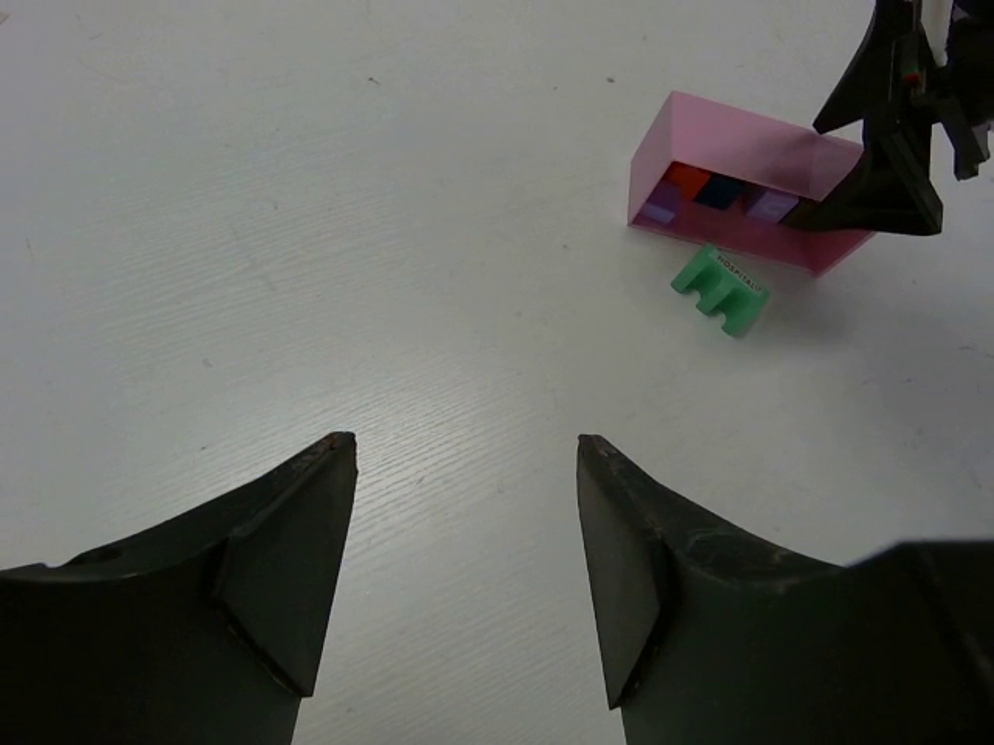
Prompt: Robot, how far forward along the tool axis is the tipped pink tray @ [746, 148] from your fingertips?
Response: About 31.2 centimetres.

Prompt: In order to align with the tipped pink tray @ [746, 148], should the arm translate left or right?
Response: Right.

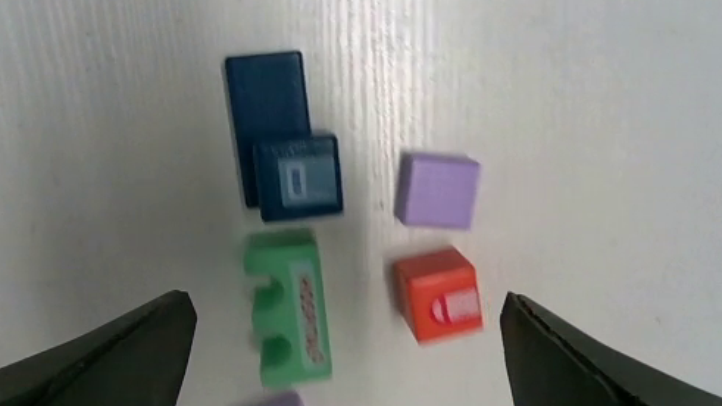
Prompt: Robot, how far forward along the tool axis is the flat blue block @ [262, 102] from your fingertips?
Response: About 10.1 centimetres.

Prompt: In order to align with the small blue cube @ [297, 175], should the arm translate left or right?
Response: Left.

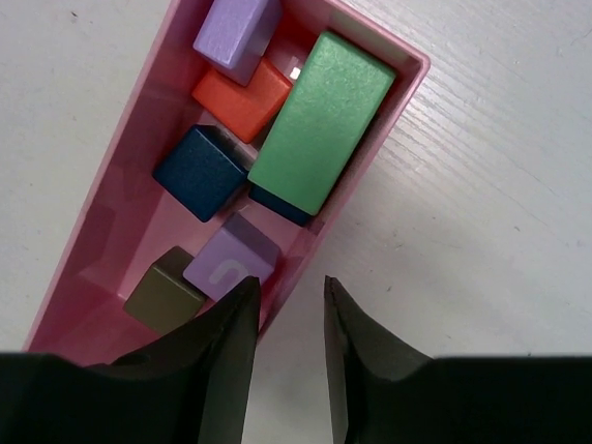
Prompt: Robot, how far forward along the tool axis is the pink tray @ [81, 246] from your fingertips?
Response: About 1.0 centimetres.

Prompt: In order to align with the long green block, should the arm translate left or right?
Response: Right.

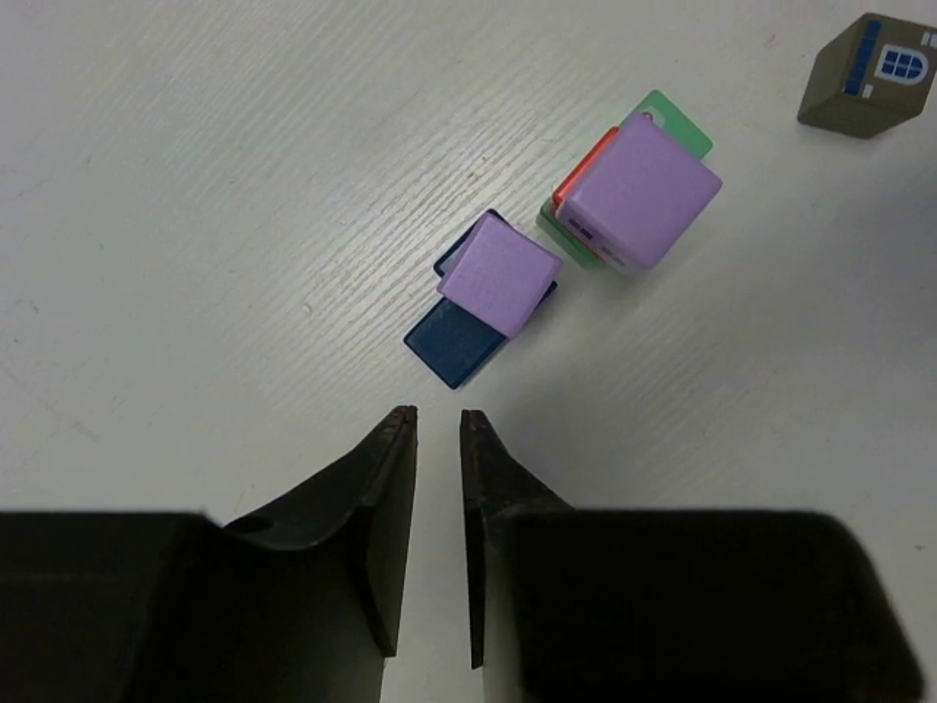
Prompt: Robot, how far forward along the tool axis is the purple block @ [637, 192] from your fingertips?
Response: About 4.5 centimetres.

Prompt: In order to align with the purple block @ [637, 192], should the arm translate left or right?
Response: Right.

